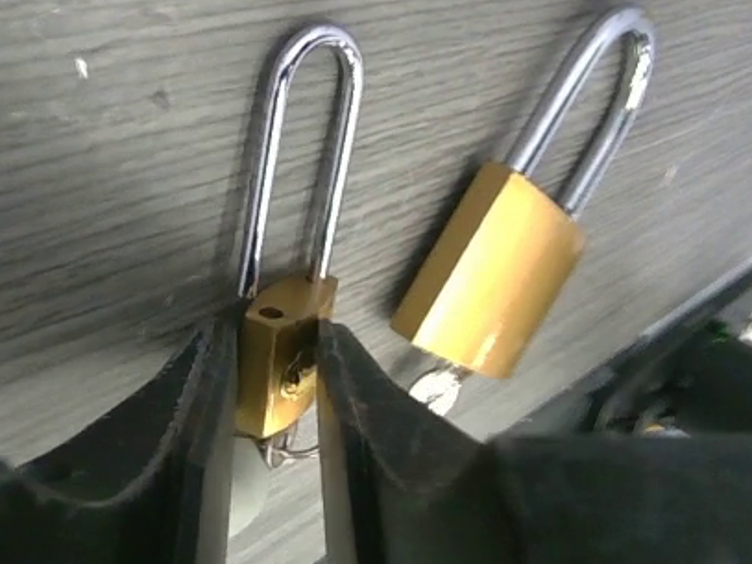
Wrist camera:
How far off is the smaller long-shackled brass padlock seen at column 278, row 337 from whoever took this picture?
Around 139 millimetres

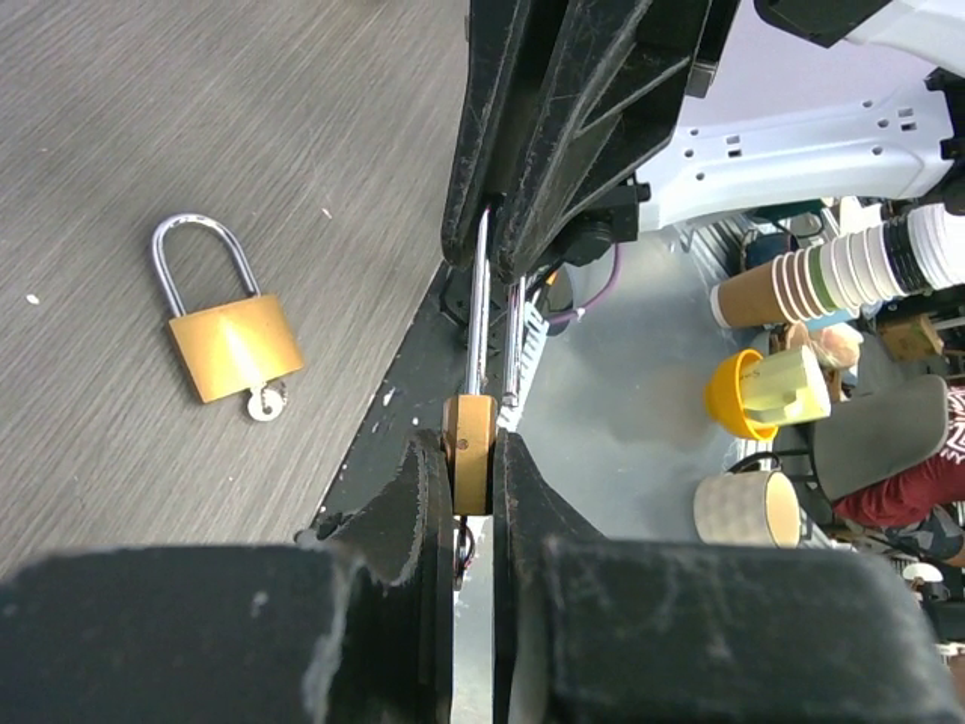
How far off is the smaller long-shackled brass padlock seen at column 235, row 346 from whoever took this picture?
Around 340 millimetres

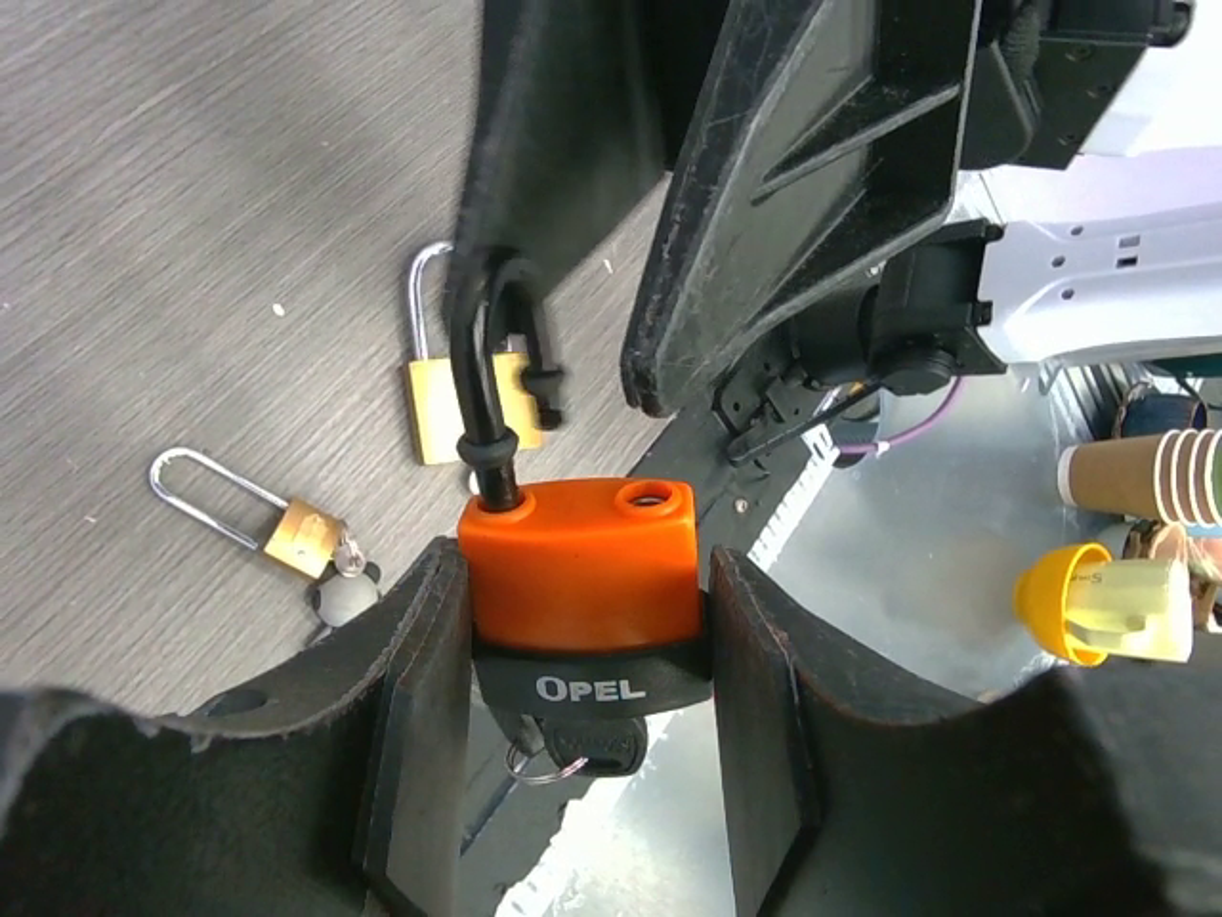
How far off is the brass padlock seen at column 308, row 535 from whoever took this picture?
Around 324 millimetres

